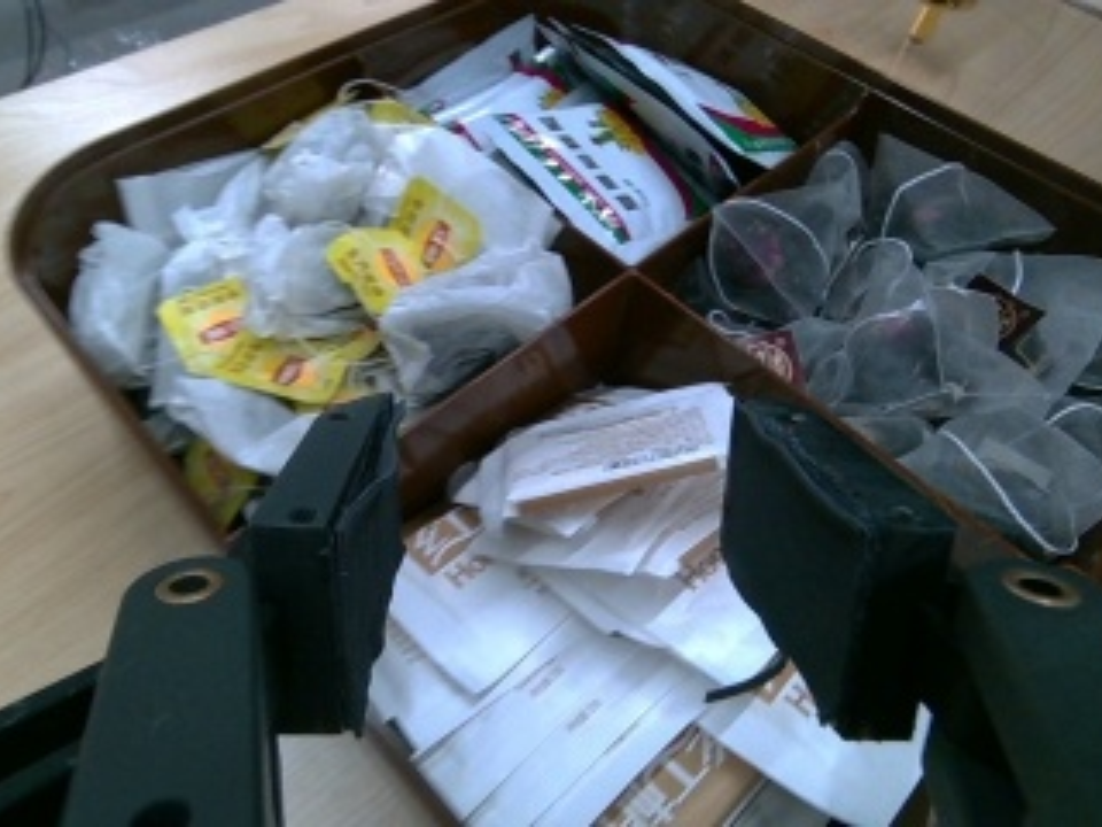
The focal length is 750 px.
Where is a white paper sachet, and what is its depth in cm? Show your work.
Pixel: (476, 611)
Opposite edges: (420, 644), (498, 566)
Size in pixels = sqrt((498 - 420)^2 + (644 - 566)^2) = 110 px
Real size: about 2.6 cm
Distance from the camera = focal length * real size / size in pixels = 750 * 2.6 / 110 = 17.7 cm
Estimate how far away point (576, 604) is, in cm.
17.2
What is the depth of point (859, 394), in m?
0.203
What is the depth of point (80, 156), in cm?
20.5
